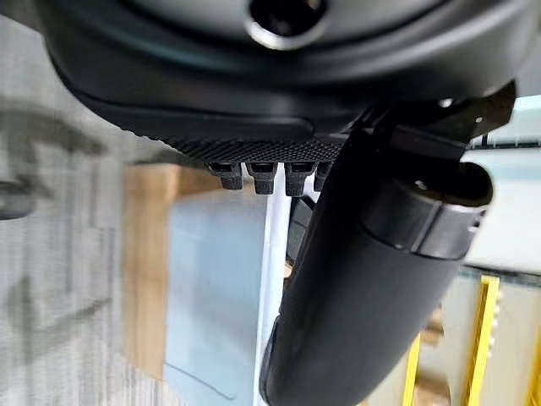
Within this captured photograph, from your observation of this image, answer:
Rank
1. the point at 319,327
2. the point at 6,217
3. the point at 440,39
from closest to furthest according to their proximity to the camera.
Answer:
the point at 440,39, the point at 319,327, the point at 6,217

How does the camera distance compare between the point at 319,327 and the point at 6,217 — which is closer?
the point at 319,327

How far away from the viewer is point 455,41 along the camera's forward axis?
0.141ft

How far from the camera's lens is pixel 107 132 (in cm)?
59.4

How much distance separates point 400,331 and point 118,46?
0.091 metres

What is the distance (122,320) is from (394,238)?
0.778 m

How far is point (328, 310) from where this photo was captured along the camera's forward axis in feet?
0.232

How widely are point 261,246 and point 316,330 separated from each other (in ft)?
0.753

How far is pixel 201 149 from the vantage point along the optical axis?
0.291 feet

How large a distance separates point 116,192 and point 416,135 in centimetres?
71.8

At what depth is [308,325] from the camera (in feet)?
0.245

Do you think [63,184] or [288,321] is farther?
[63,184]

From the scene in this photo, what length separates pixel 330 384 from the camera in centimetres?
7.8

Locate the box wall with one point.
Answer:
(216,288)

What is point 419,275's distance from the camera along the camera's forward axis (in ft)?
0.203

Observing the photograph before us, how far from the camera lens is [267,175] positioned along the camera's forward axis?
0.146 m

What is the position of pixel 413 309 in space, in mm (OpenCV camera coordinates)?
(34, 25, 66)

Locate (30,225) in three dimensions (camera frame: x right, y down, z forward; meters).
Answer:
(-0.500, 0.026, 0.499)
